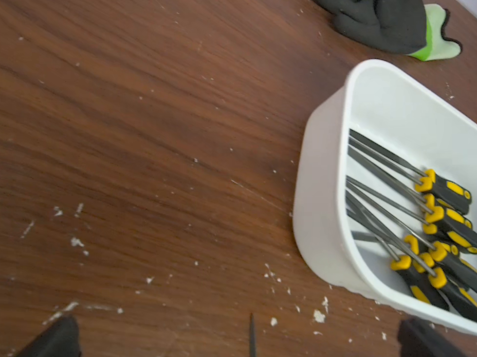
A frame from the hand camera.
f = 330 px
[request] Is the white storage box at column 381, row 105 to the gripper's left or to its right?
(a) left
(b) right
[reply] b
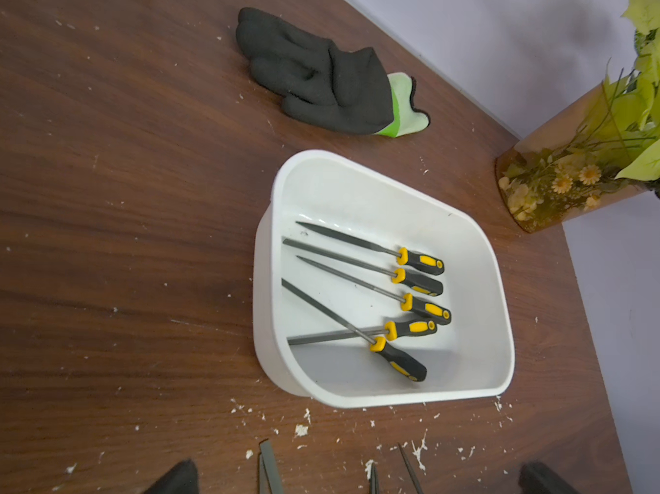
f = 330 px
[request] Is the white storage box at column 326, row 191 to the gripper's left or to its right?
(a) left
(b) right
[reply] a
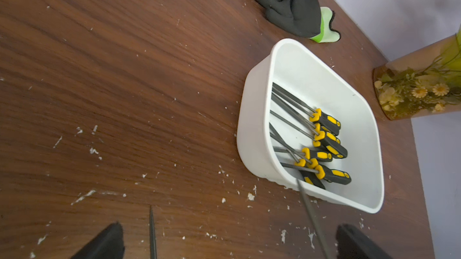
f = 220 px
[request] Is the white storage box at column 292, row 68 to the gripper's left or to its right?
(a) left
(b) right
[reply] b
